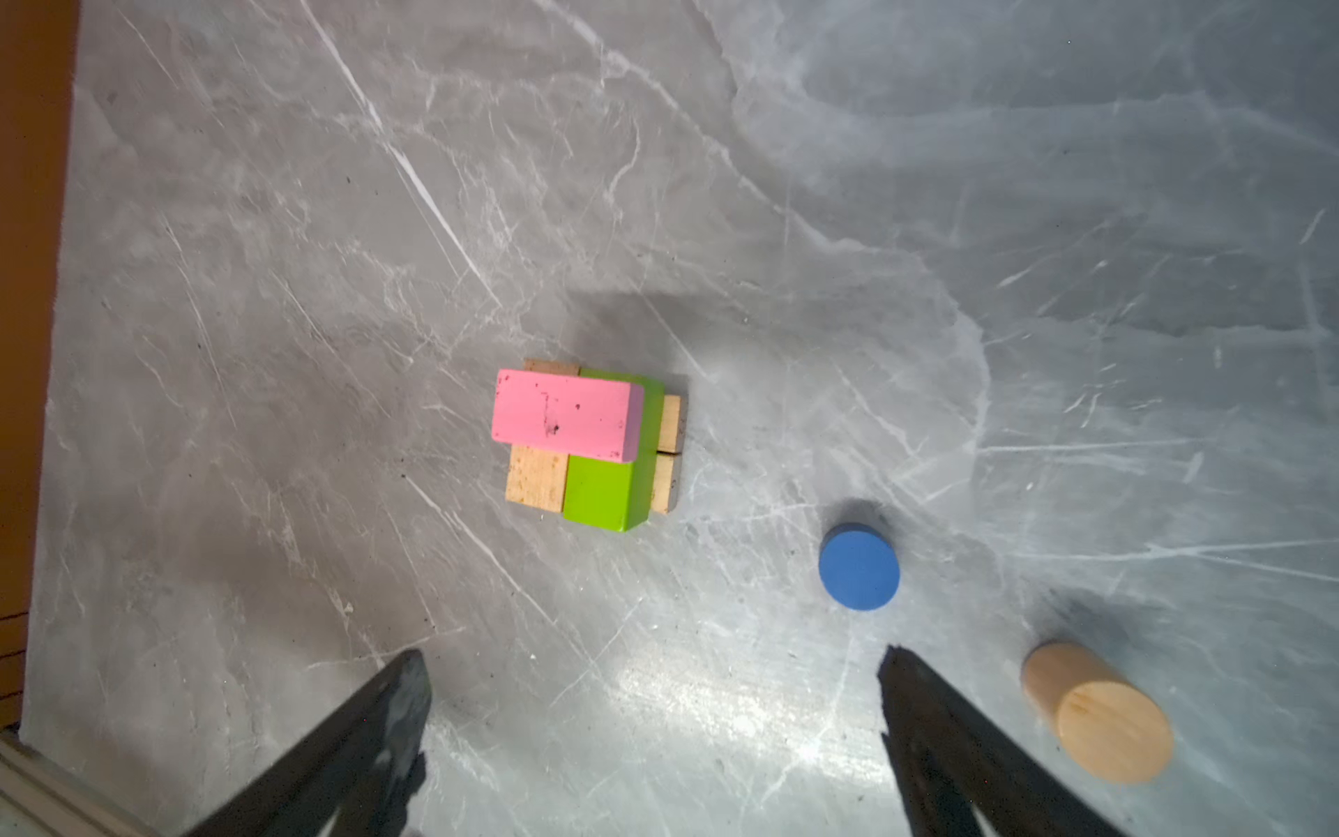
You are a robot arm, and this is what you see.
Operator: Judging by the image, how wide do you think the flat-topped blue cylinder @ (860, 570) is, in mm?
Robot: The real-world width of the flat-topped blue cylinder @ (860, 570) is close to 30 mm.
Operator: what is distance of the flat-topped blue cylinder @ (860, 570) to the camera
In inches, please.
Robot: In this image, the depth of the flat-topped blue cylinder @ (860, 570) is roughly 7 in.
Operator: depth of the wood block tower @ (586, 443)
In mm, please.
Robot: The wood block tower @ (586, 443) lies at roughly 180 mm from the camera.
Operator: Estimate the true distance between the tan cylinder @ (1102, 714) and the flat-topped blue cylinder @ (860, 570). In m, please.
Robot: The estimated distance from the flat-topped blue cylinder @ (860, 570) to the tan cylinder @ (1102, 714) is 0.08 m.
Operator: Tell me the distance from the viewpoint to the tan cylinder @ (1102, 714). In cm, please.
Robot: Relative to the camera, the tan cylinder @ (1102, 714) sits at a depth of 15 cm.
